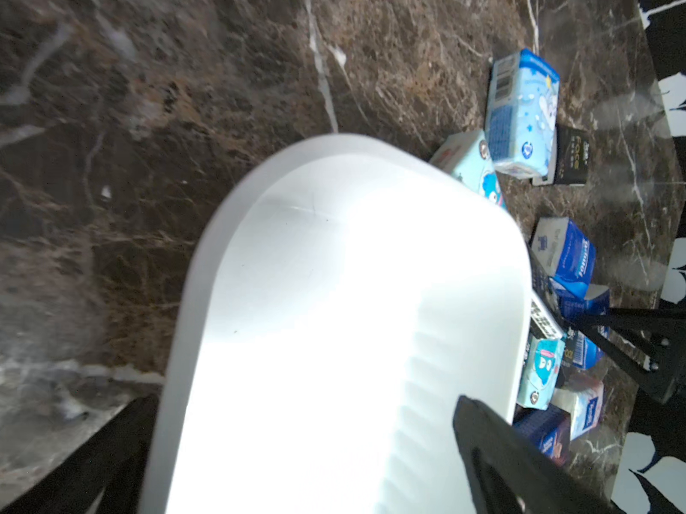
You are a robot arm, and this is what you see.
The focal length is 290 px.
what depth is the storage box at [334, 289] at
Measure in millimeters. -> Close to 149 millimeters.
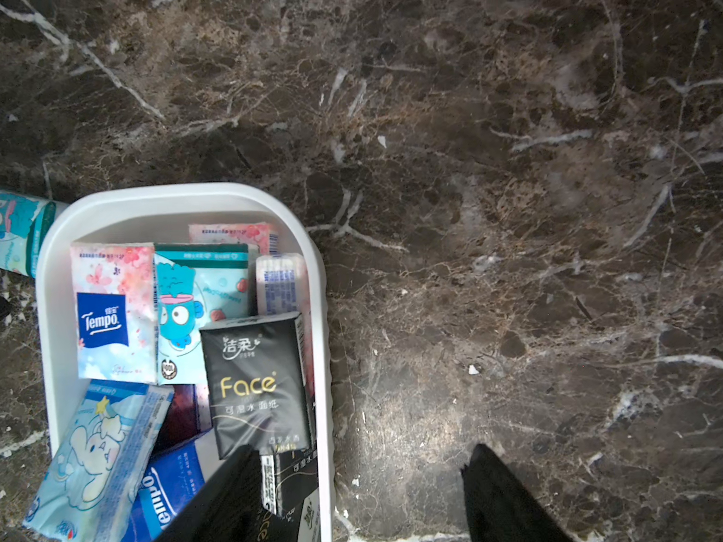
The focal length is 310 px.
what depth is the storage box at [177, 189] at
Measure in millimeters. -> Close to 162 millimeters.
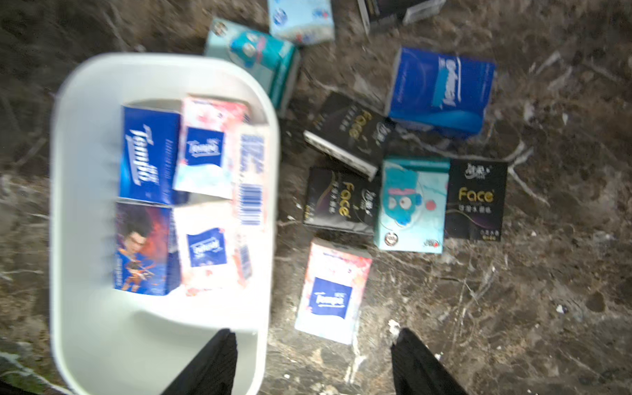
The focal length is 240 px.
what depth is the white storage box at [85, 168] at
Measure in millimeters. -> Close to 182 millimeters.
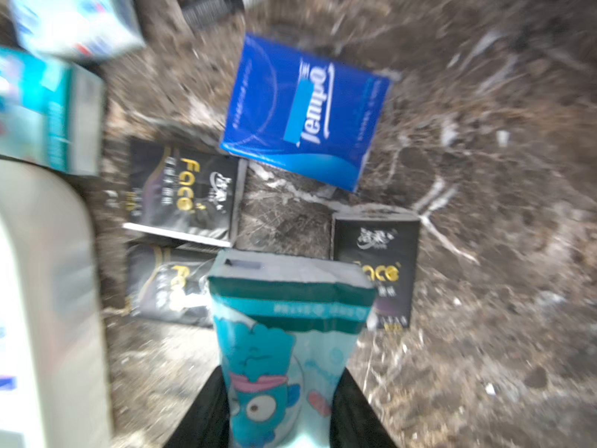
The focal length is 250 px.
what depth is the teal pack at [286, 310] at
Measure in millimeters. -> Close to 64 millimeters.
